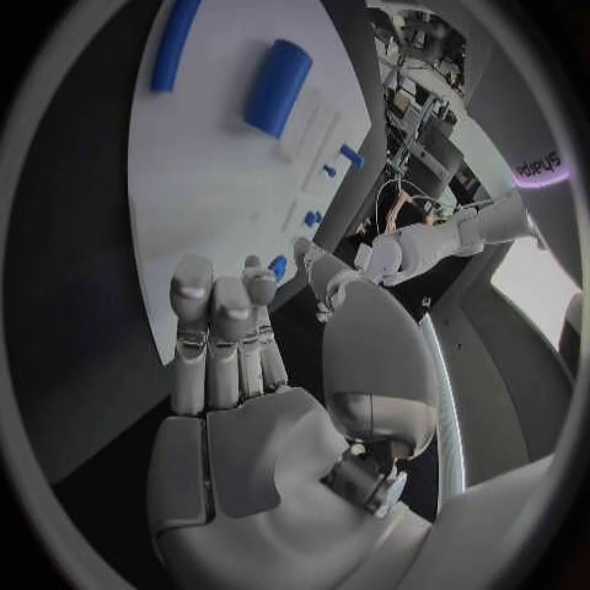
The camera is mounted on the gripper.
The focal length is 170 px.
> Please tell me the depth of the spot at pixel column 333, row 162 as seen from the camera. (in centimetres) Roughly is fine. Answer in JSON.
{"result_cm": 24}
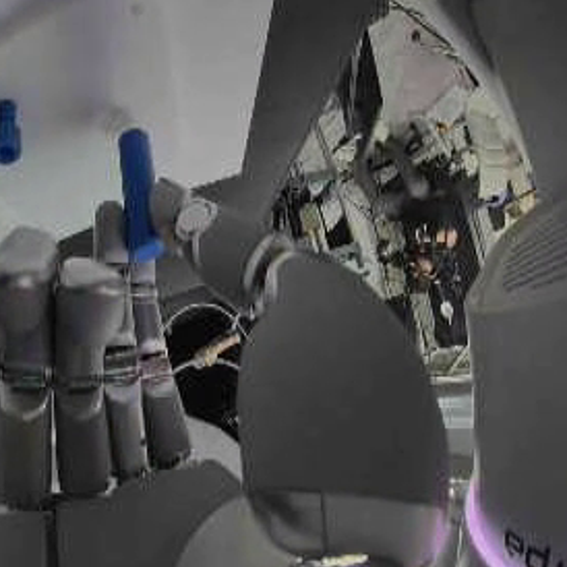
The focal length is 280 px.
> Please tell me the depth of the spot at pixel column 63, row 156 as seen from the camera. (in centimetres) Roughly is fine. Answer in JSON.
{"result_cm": 11}
